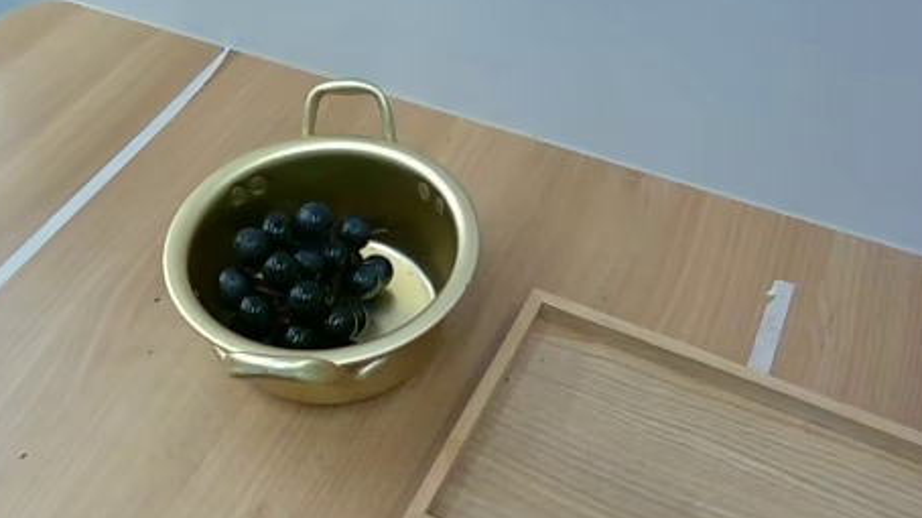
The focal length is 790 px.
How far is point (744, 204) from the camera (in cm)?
51.7
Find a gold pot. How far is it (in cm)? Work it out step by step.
Location: (419, 208)
Endpoints: (241, 157), (418, 367)
Apparent span = √((418 − 241)² + (367 − 157)²) = 275 px
Physical span ≈ 16.0 cm
Depth = focal length × physical span ÷ apparent span = 790 × 16.0 ÷ 275 = 46.0 cm
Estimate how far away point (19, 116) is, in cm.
60.4
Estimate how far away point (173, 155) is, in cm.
57.0
